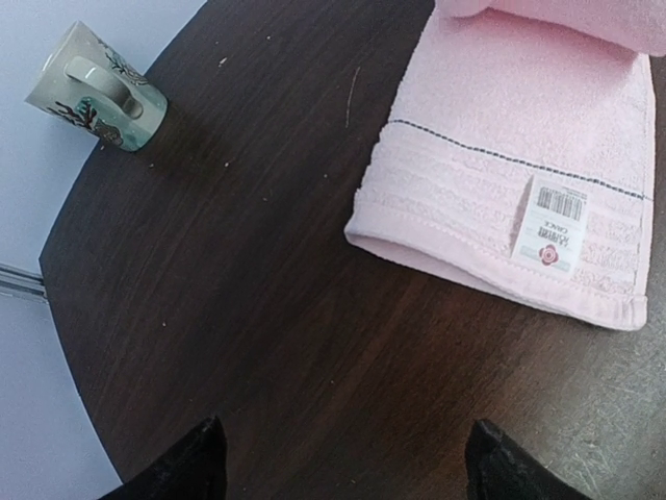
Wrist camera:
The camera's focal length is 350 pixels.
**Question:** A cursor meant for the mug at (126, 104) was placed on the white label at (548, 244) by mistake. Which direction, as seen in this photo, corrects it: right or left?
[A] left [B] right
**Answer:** [A] left

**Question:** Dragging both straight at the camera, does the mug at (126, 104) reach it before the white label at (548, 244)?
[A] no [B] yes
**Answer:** [A] no

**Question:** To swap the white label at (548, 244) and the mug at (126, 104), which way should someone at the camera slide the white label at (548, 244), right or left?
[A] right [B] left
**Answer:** [B] left

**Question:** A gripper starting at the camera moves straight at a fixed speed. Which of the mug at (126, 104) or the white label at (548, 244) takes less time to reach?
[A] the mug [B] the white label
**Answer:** [B] the white label

